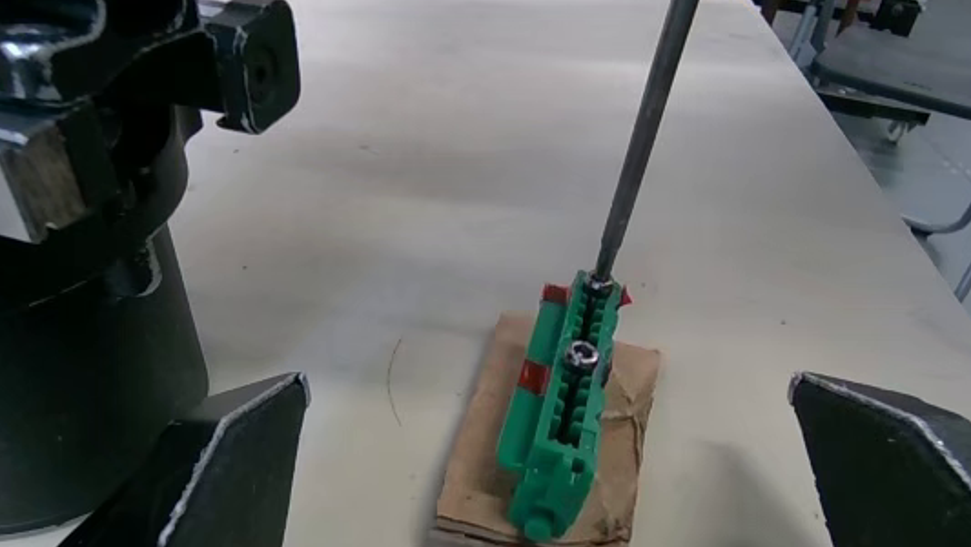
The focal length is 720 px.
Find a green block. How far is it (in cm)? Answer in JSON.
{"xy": [551, 436], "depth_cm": 9.1}
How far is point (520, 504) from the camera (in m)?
0.09
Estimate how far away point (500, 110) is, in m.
0.20
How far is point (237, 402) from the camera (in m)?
0.08
